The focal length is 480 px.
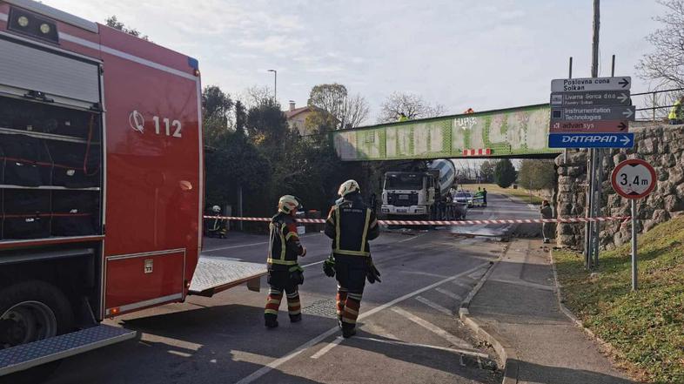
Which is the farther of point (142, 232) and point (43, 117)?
point (142, 232)

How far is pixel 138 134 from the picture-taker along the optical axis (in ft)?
17.2

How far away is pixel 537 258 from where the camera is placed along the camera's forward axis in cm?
1495

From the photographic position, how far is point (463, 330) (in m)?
6.82

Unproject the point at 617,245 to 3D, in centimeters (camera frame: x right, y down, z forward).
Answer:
(811, 159, 1412)

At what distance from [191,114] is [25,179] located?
6.99ft

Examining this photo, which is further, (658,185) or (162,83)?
(658,185)

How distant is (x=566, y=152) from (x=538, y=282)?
23.7ft

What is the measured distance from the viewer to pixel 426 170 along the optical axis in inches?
1166

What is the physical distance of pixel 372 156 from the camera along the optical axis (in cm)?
2667

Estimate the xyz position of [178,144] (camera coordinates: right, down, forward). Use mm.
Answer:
(-1967, -566, 5781)

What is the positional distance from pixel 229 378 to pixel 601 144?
31.2 ft

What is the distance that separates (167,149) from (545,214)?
1662cm

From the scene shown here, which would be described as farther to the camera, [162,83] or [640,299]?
[640,299]

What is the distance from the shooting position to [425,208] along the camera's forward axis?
2559 centimetres

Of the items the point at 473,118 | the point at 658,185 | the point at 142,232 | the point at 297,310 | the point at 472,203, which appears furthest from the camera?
the point at 472,203

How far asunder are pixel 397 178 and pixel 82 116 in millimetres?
22168

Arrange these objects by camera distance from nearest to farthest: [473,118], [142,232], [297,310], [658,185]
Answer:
[142,232]
[297,310]
[658,185]
[473,118]

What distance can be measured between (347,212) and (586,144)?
23.8ft

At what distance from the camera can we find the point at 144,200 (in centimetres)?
531

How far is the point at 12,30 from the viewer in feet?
13.3

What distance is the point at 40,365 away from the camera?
162 inches

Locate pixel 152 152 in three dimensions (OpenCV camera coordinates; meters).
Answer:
(-2.14, -0.44, 5.42)
